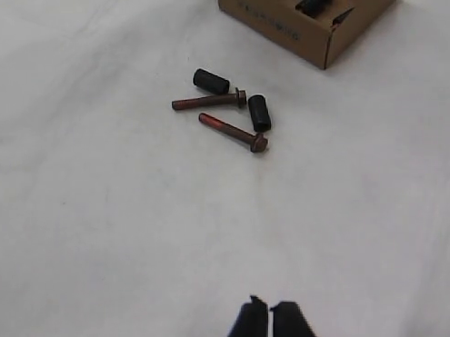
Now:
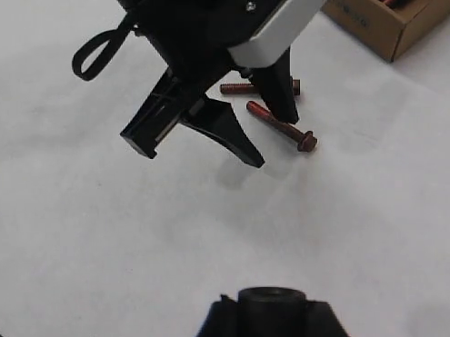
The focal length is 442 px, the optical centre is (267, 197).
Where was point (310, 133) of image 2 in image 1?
[260, 134]
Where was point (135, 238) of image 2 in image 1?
[104, 250]
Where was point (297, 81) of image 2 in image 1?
[243, 91]
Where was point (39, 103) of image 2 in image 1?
out of view
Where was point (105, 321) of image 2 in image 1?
[82, 331]
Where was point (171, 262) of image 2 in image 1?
[142, 267]
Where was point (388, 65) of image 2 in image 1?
[322, 73]
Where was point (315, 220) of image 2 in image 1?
[274, 213]
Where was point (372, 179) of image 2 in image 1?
[320, 172]
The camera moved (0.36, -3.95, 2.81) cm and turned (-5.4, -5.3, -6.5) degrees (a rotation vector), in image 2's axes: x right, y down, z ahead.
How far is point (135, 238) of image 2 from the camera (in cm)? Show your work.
In image 1: (104, 250)
Lens distortion: small
With the camera's turn undone = (104, 250) rotated by (5.4, 5.3, 6.5) degrees = (147, 191)
Shift in y = 191 - 238 = -47 px
Pixels from centre = 191 - 197 = -6 px
Depth = (focal length * move down - pixels from centre * move ahead) / shift = (442 * (-3.95) - (-6) * 2.81) / (-47) = (-1745.9 - (-16.86)) / (-47) = -1729.04 / (-47) = 36.8 cm
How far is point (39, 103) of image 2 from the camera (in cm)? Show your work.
In image 1: out of view, so can't triangulate
Depth by eye ≈ 42.1 cm
